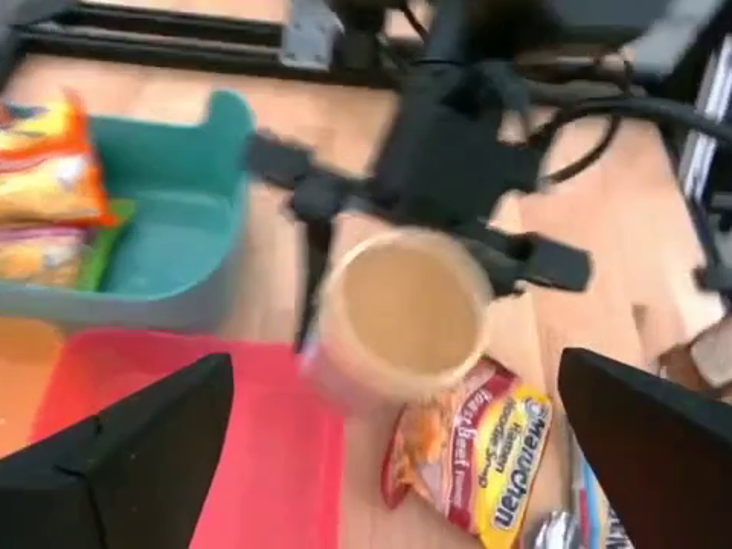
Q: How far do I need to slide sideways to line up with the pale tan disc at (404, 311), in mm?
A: Right: 11 mm.
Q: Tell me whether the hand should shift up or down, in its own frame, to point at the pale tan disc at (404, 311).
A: Down.
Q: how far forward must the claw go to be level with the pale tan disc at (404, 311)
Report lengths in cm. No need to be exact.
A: About 8 cm.
